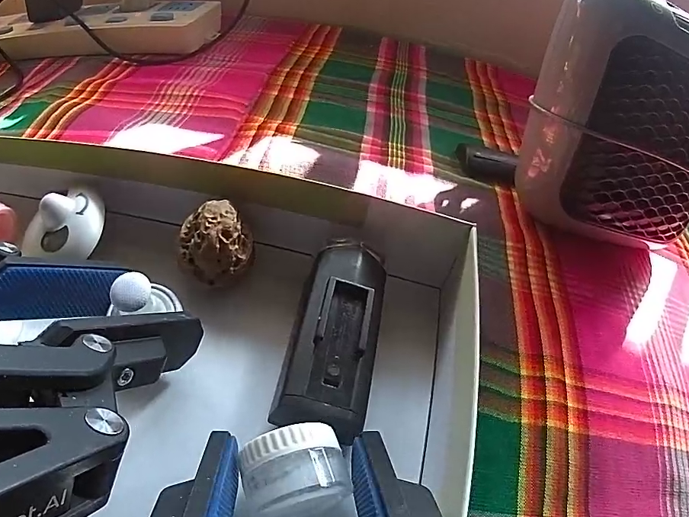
**Counting pixel columns from the left edge, does the plaid cloth located at (x=634, y=431) come before the middle column?
(1) yes
(2) no**
(2)

**A puck slides from the walnut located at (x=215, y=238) horizontally toward the left border of the image. Will it go over the image's central vertical line?
(1) yes
(2) no**
(2)

**Under the rule 'ignore the cream power strip unless it is the nearer of it and the walnut to the lens', is the cream power strip ignored?
(1) no
(2) yes**
(2)

